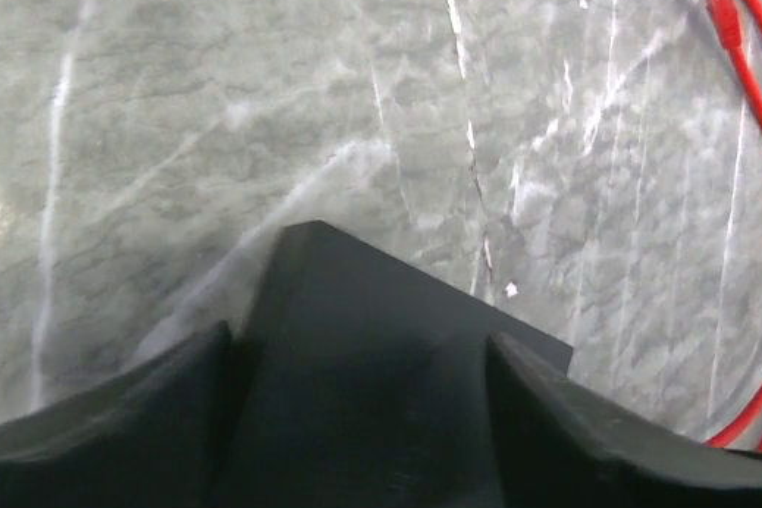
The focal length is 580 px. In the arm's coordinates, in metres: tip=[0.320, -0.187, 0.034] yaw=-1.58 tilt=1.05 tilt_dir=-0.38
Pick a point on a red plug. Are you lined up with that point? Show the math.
Red plug: at (721, 3)
Where the gripper would land, going straight down: (334, 341)
Gap right in the picture ≈ 0.203 m
Gap up in the picture ≈ 0.158 m
Picture right, in the arm's axes = (cos(yaw), sin(yaw)) = (cos(-1.58), sin(-1.58)) = (-0.009, -1.000)
Picture up, in the arm's axes = (-sin(yaw), cos(yaw)) = (1.000, -0.009)
Move = gap right · picture right + gap up · picture up = 0.203 · (-0.009, -1.000) + 0.158 · (1.000, -0.009) = (0.156, -0.204) m
New position = tip + move = (0.320, -0.187) + (0.156, -0.204) = (0.476, -0.391) m
Distance to move = √(0.156² + (-0.204)²) = 0.257 m
Lined up (within 0.02 m)? 0.257 ≥ 0.02, so no
